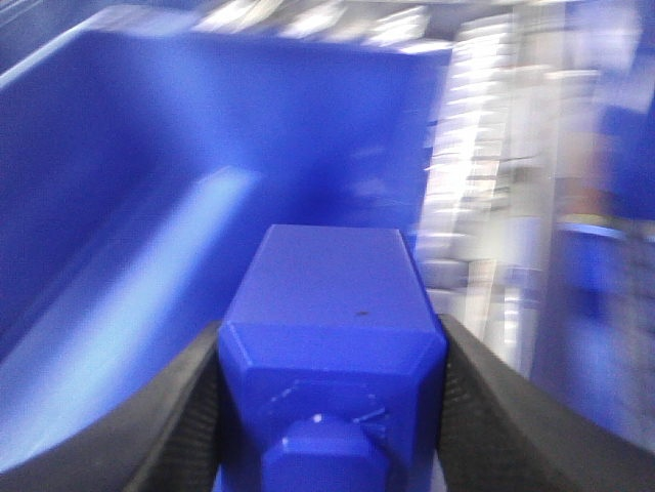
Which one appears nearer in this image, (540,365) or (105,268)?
(540,365)

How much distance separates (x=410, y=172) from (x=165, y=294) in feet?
0.813

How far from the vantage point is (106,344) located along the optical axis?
0.405 meters

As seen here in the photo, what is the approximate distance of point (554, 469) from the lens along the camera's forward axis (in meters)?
0.063

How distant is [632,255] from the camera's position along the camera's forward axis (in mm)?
471

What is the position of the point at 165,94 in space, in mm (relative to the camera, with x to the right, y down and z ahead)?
(-166, -138, 521)

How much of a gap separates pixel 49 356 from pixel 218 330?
362 mm

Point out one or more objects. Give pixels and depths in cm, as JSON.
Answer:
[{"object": "large bin", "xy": [155, 153], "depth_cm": 55.0}]

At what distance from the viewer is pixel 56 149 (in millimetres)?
432

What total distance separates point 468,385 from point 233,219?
43.3 centimetres

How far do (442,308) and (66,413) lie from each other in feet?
0.977

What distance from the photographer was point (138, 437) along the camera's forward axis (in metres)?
0.074

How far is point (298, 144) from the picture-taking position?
0.506m

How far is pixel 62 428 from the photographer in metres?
0.356

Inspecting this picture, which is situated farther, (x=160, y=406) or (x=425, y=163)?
(x=425, y=163)

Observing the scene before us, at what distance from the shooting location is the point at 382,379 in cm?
9.5

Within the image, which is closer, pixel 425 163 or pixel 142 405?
pixel 142 405

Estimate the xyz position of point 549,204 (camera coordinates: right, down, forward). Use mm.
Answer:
(204, -23, 472)
